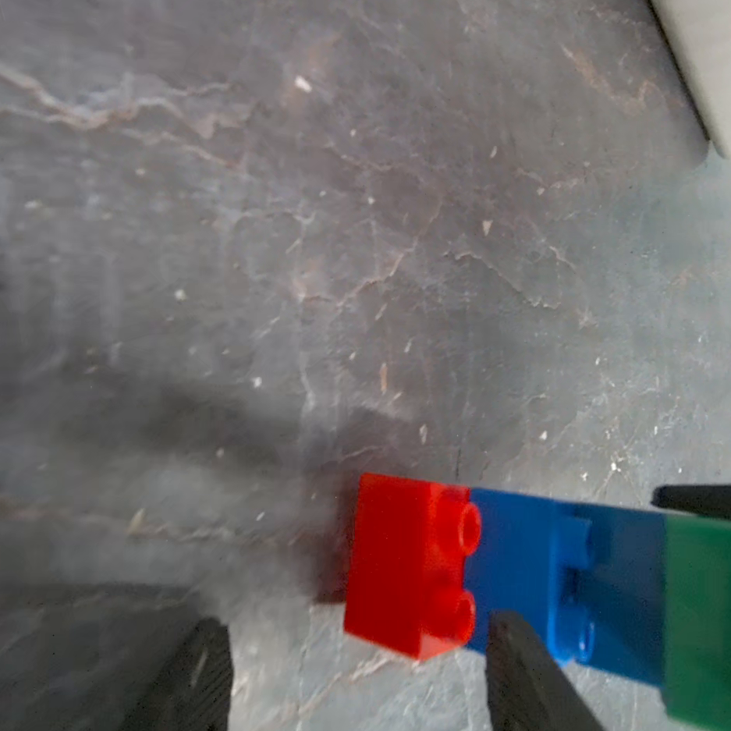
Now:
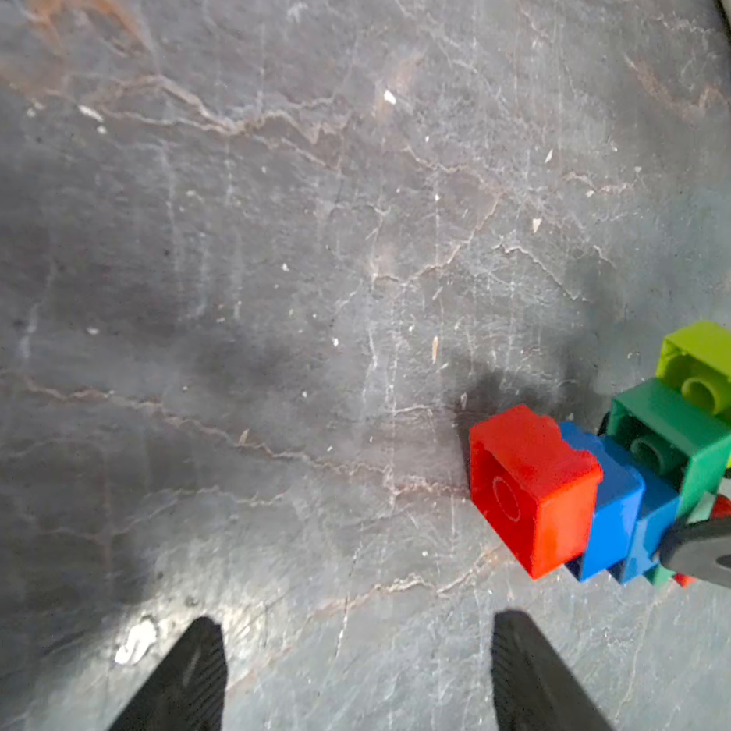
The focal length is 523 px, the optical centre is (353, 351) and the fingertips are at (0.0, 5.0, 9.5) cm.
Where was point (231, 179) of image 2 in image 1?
[93, 186]
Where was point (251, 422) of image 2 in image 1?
[146, 499]
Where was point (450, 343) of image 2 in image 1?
[402, 368]
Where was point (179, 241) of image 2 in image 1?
[19, 269]
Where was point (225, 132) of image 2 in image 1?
[79, 124]
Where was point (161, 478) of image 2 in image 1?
[11, 598]
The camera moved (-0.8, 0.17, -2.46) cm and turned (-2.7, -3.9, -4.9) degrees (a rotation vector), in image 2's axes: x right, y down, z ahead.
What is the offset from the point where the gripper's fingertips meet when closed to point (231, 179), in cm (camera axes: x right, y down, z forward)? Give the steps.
Match in image 1: (93, 186)
Lens distortion: small
Without the rotation = (93, 186) rotated by (2.7, 3.9, 4.9) degrees = (148, 144)
Disparity in x = 148 - 231 = -83 px
Pixels from centre = 148 - 353 = -205 px
Depth = (focal length × move right - pixels from centre × move ahead) / disparity = (523 × (-0.8) - (-205) × (-2.46)) / (-83) = (-418.4 - 504.3) / (-83) = -922.7 / (-83) = 11.1 cm
Right of the camera ≈ -2.6 cm
Down from the camera ≈ -3.4 cm
From the fingertips = (right, down, depth) - fingertips = (-2.6, -3.4, 11.1) - (0.0, 5.0, 9.5) = (-2.6, -8.4, 1.6) cm
Would closing now pinch that exact spot? no
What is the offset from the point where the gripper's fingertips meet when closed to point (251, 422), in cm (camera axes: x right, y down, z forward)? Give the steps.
Match in image 1: (146, 499)
Lens distortion: small
Without the rotation = (146, 499) rotated by (2.7, 3.9, 4.9) degrees = (178, 453)
Disparity in x = 178 - 251 = -73 px
Pixels from centre = 178 - 353 = -175 px
Depth = (focal length × move right - pixels from centre × move ahead) / disparity = (523 × (-0.8) - (-175) × (-2.46)) / (-73) = (-418.4 - 430.5) / (-73) = -848.9 / (-73) = 11.6 cm
Right of the camera = (x - centre x) × depth / focal length = (251 - 353) × 11.6 / 523 = -2.3 cm
Down from the camera = (y - centre y) × depth / focal length = (422 - 351) × 11.6 / 523 = 1.6 cm
From the fingertips = (right, down, depth) - fingertips = (-2.3, 1.6, 11.6) - (0.0, 5.0, 9.5) = (-2.3, -3.4, 2.1) cm
Would closing now pinch that exact spot? no
